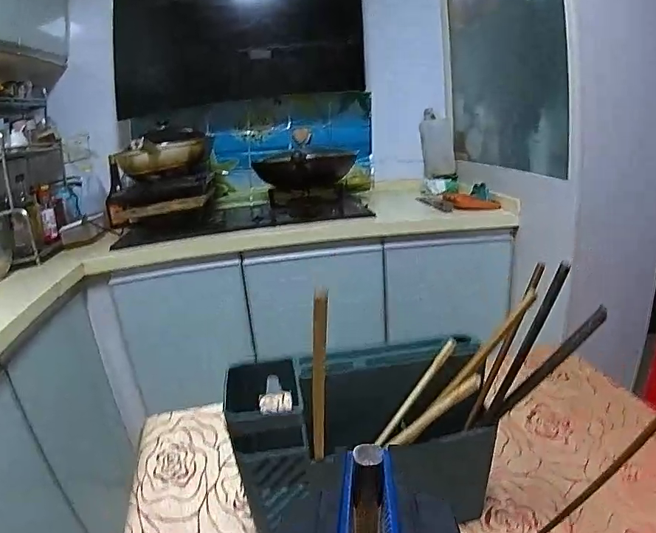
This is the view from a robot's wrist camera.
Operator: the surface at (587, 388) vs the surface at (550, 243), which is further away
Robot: That would be the surface at (550, 243).
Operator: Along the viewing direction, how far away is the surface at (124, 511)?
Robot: Maybe 104.8 cm.
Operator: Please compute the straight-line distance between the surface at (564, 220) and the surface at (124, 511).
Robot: It's about 138.7 cm.
